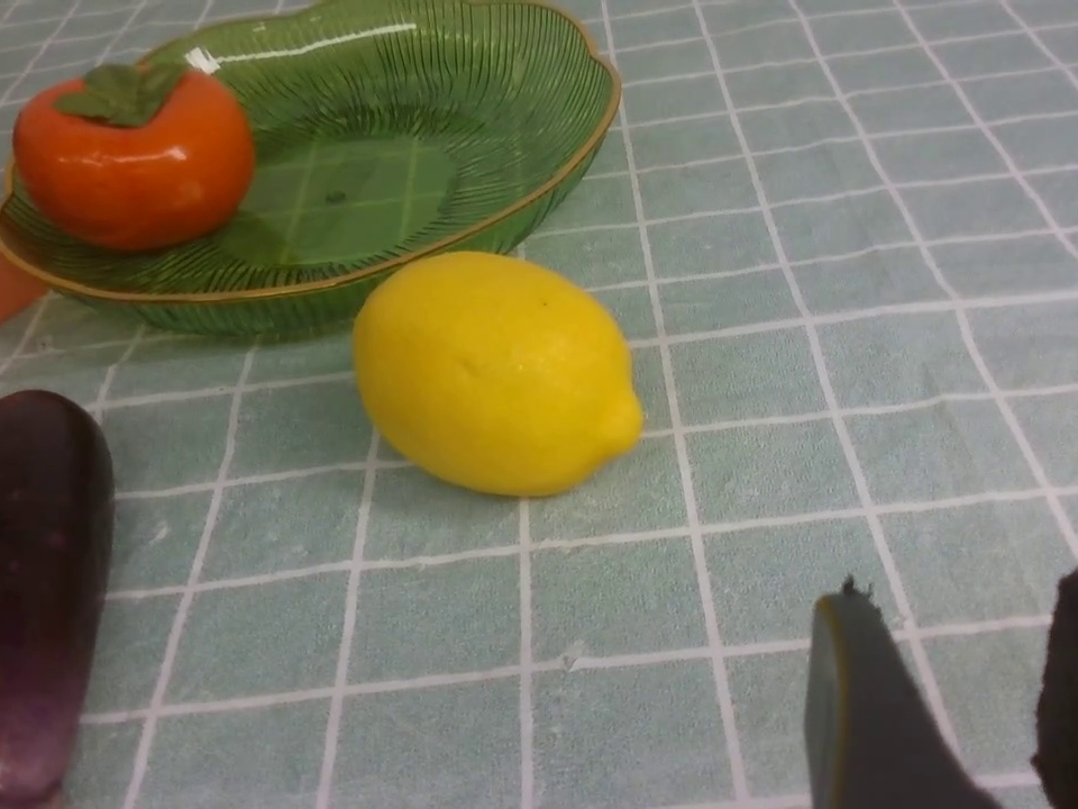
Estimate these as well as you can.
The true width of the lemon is 7.7 cm.
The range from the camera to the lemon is 26.2 cm.
